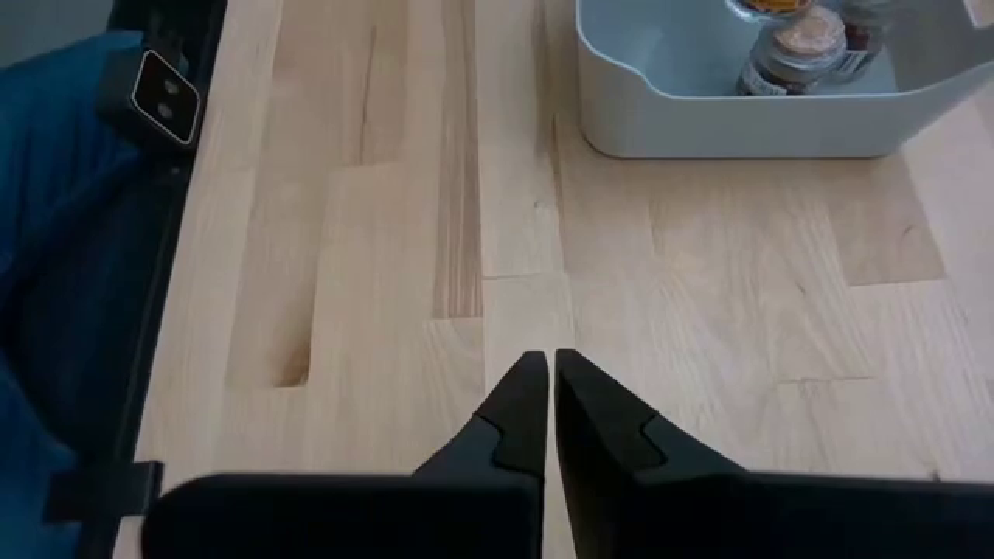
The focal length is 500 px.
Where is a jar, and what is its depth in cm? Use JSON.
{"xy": [799, 52], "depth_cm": 23.5}
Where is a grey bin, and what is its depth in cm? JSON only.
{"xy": [663, 47], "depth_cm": 31.4}
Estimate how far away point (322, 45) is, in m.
0.343
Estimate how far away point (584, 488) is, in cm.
7.7
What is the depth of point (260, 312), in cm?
27.9
